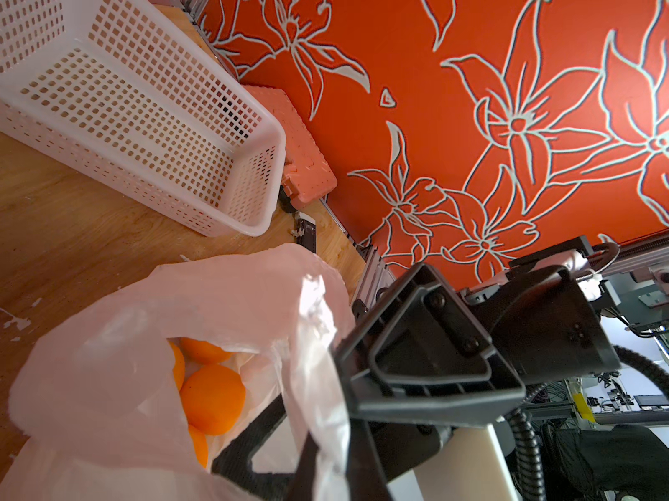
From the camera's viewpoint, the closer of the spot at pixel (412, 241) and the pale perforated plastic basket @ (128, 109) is the pale perforated plastic basket @ (128, 109).
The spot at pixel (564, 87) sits 0.525 metres from the camera.
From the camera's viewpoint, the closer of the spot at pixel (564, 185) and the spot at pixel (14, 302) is the spot at pixel (14, 302).
